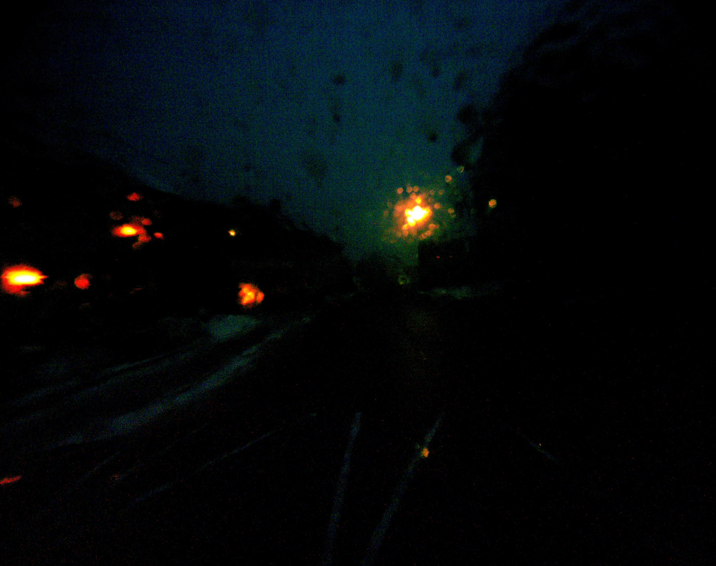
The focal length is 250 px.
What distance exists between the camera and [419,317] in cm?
1149

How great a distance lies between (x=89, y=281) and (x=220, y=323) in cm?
689

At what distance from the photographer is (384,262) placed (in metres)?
67.6

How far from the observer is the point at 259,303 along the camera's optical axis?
17379mm

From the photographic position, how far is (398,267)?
2901 inches

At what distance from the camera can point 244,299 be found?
16229 mm

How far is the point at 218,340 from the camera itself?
23.5 ft

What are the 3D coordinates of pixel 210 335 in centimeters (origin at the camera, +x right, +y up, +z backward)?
(-497, -167, -839)

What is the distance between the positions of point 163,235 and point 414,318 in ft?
44.2

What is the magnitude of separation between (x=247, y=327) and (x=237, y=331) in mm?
401

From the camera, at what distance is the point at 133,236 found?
44.1ft

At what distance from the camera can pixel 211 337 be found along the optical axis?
8142 mm

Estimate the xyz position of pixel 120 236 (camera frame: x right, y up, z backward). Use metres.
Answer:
(-11.95, 2.47, -12.61)

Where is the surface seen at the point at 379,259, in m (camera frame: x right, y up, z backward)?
(5.37, 7.01, -68.10)

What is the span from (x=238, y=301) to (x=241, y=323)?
7.07 meters

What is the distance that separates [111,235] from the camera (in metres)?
12.0
